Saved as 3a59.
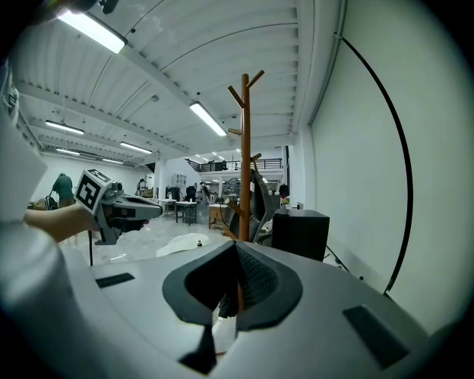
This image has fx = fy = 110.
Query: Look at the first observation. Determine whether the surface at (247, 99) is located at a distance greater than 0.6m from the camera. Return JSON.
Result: {"estimate": false}
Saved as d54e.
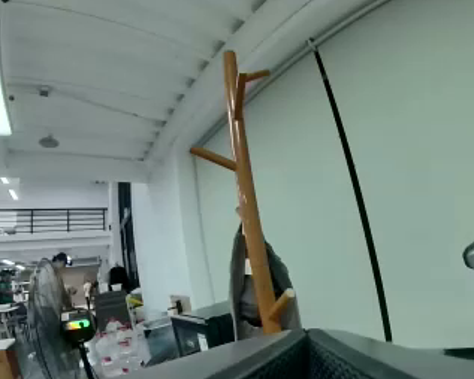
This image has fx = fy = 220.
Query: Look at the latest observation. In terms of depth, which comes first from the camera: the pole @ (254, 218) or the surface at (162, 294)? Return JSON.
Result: {"estimate": "pole @ (254, 218)"}
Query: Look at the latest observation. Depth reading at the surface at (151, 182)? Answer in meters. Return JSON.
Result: {"estimate_m": 3.3}
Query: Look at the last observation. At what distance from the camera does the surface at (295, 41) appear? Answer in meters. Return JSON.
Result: {"estimate_m": 1.4}
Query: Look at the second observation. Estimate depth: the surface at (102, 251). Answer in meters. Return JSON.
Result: {"estimate_m": 5.0}
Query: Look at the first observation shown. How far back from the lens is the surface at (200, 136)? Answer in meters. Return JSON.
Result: {"estimate_m": 3.2}
